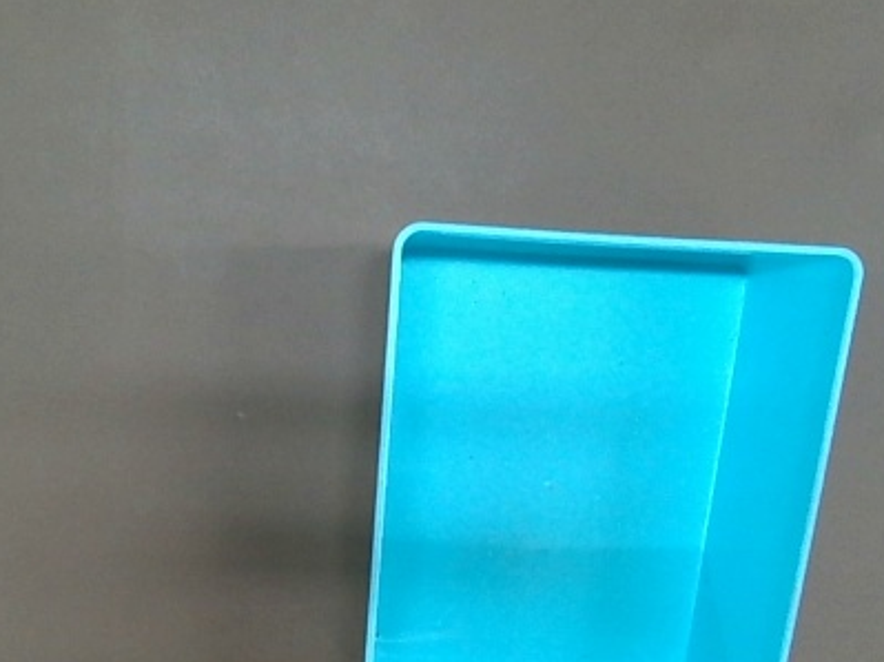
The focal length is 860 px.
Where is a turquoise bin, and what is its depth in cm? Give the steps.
Pixel: (610, 406)
Edge pixels: (378, 500), (811, 529)
Size in the image = sqrt((811 - 378)^2 + (529 - 500)^2) = 434 px
Real size: about 25.2 cm
Distance from the camera = focal length * real size / size in the image = 860 * 25.2 / 434 = 49.9 cm
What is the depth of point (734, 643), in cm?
53.1
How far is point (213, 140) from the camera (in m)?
0.511
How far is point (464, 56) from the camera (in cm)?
50.1
